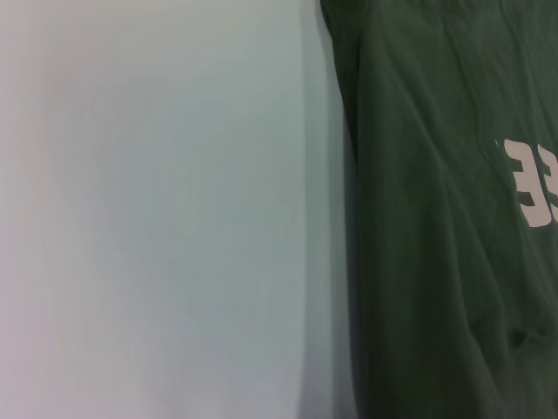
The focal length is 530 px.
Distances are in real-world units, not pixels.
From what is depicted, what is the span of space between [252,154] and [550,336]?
19.3cm

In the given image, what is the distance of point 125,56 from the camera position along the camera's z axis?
166mm

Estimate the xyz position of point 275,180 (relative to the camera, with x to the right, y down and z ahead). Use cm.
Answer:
(0.1, -1.2, 19.3)

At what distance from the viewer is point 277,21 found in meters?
0.219

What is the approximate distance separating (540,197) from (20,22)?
11.61 inches

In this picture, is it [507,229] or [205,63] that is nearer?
[205,63]

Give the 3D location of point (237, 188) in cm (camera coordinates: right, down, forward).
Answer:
(-1.2, -0.8, 18.1)

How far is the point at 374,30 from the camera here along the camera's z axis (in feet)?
0.787

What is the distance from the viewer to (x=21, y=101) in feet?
0.465

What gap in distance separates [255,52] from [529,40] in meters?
0.269

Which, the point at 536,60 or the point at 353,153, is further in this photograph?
the point at 536,60

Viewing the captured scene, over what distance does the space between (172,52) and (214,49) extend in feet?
0.062

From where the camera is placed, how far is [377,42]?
239 mm

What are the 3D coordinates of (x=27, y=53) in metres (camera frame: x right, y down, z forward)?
(-0.067, -0.043, 0.146)

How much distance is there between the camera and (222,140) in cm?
18.2

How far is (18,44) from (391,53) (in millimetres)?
161

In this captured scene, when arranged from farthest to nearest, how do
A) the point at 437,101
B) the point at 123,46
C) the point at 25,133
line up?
1. the point at 437,101
2. the point at 123,46
3. the point at 25,133

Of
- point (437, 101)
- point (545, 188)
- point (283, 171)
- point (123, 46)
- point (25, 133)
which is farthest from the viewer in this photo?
point (545, 188)

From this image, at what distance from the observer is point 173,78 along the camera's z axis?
0.176 metres

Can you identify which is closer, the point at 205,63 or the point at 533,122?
the point at 205,63

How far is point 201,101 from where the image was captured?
0.181m

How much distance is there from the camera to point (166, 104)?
172 mm

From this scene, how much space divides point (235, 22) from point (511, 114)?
0.663 ft
